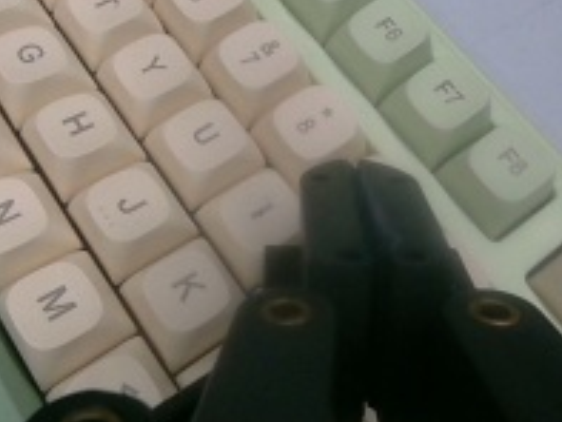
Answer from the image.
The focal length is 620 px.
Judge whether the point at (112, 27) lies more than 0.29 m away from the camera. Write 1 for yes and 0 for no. 0
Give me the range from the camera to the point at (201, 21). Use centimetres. I'd estimate 12.8 cm.
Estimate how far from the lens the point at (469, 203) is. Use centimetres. Approximately 12.2 cm.
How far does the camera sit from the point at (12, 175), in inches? It's 4.4 in away.
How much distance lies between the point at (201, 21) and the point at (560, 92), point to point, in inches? 4.5 in or so.
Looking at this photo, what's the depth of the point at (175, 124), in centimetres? It's roughly 11.9 cm from the lens.
